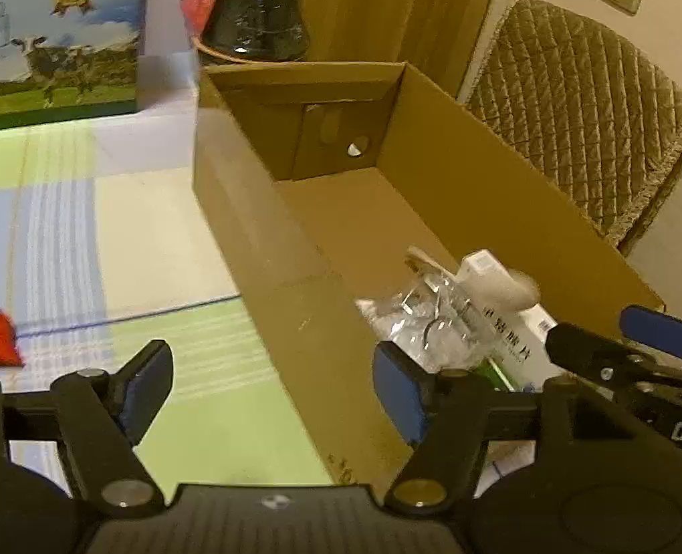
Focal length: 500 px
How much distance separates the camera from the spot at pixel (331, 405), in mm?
It's 265 millimetres away.
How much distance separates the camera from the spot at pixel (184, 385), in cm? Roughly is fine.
Somewhere near 31 centimetres.
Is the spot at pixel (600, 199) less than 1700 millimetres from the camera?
yes
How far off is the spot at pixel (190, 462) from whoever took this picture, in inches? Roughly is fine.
Approximately 11 inches.
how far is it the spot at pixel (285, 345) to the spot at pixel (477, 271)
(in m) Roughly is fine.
Approximately 0.14 metres.
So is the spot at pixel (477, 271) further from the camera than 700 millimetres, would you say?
no
